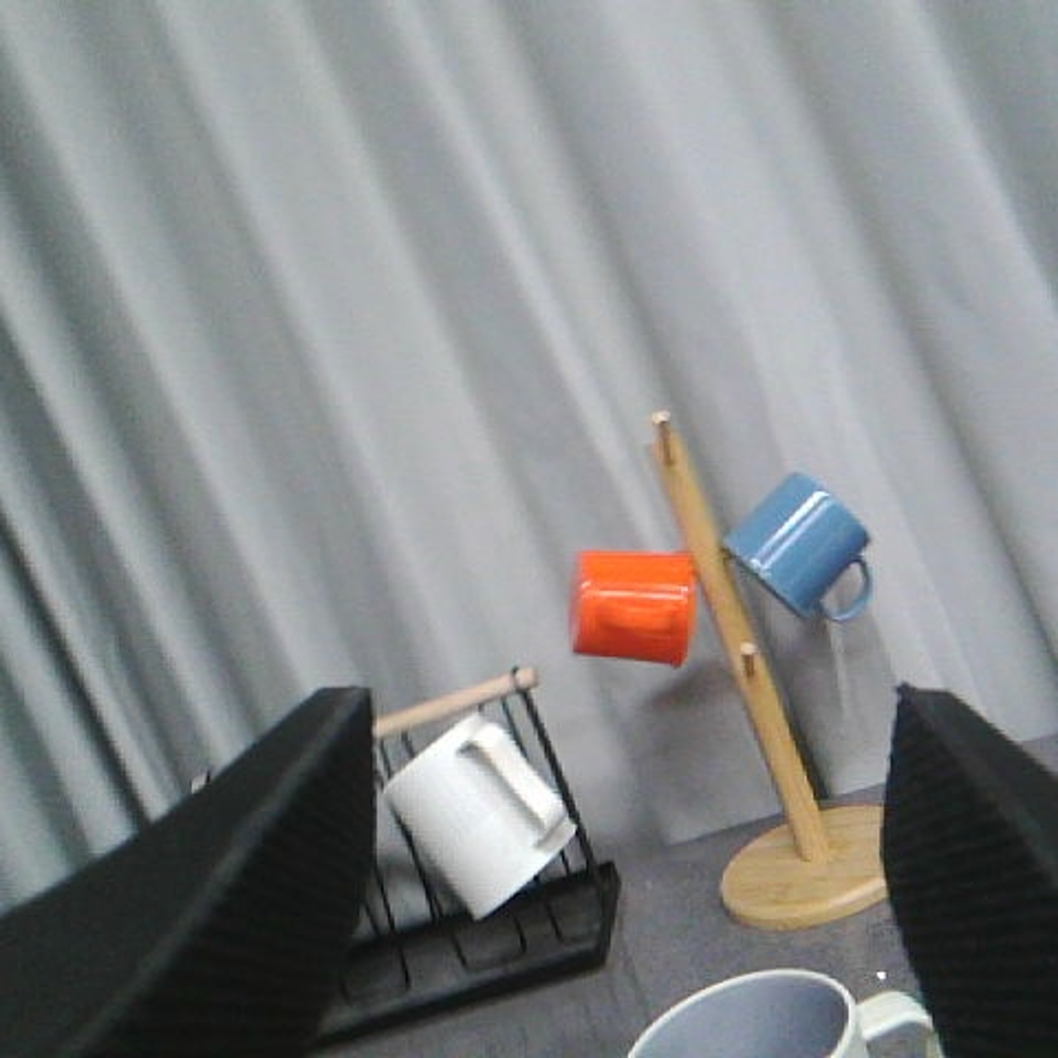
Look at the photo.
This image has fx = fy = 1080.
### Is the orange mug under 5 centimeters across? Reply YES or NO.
NO

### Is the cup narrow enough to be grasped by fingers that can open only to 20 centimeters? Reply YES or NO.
YES

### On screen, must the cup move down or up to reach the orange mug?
Up

